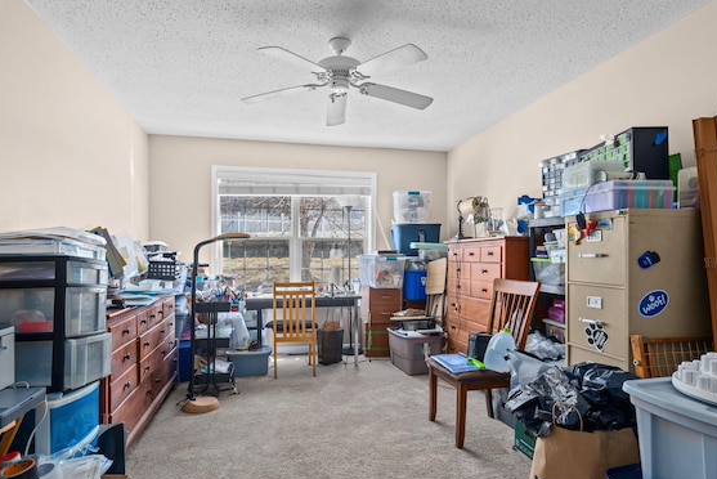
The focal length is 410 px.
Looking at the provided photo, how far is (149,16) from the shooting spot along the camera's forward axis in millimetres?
2191

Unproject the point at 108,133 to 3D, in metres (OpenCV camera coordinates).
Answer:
(-2.02, -0.86, 3.24)

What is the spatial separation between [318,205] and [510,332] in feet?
9.61

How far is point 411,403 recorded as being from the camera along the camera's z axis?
305 cm

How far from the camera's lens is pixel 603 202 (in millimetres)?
2037

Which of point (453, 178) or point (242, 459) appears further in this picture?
point (453, 178)

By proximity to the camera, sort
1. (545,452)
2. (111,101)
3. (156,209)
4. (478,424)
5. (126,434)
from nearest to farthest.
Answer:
(545,452)
(126,434)
(478,424)
(111,101)
(156,209)

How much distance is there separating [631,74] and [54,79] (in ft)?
11.6

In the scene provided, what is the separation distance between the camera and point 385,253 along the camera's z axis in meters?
4.53

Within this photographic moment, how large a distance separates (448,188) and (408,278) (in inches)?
57.7

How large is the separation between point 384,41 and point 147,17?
1347 millimetres

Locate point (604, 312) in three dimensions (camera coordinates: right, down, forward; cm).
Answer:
(116, 35, 200)

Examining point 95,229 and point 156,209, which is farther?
point 156,209

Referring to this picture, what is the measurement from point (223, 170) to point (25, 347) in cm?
328

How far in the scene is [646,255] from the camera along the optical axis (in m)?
1.88

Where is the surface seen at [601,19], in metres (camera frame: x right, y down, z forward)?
(1.33, -1.21, 2.33)

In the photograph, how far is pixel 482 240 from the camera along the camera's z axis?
3516 mm

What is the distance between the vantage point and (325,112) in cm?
376

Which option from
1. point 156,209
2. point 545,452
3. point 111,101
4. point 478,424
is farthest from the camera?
point 156,209

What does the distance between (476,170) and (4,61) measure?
13.2ft

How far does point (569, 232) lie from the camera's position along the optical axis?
2235 millimetres

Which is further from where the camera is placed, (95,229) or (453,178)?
(453,178)

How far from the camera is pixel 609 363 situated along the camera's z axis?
197 cm
